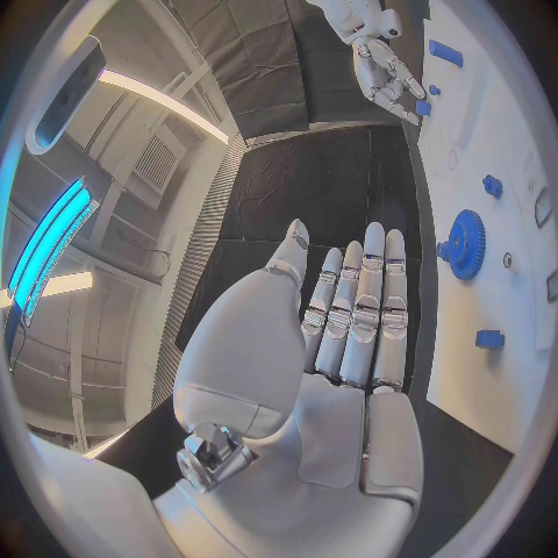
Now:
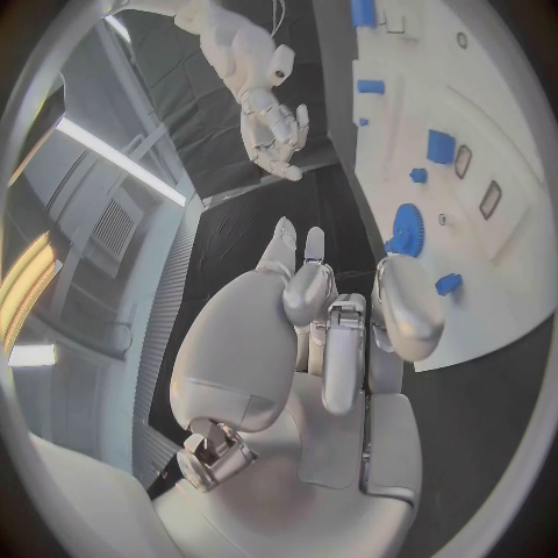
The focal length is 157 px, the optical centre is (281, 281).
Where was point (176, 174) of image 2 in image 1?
[220, 112]
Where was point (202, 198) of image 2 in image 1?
[246, 138]
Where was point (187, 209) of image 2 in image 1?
[230, 148]
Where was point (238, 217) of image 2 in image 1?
[283, 163]
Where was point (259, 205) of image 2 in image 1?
[306, 153]
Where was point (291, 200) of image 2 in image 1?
[341, 154]
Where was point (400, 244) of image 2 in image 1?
[454, 257]
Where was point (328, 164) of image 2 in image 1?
[388, 124]
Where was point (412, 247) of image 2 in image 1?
[466, 266]
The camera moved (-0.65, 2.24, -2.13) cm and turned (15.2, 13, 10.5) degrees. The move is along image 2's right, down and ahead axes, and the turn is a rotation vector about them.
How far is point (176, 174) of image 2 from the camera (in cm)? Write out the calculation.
In image 1: (220, 112)
Lens distortion: too large to triangulate
Estimated depth: about 207.0 cm
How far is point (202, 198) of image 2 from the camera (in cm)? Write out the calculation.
In image 1: (246, 138)
Lens distortion: too large to triangulate
Estimated depth: about 131.5 cm
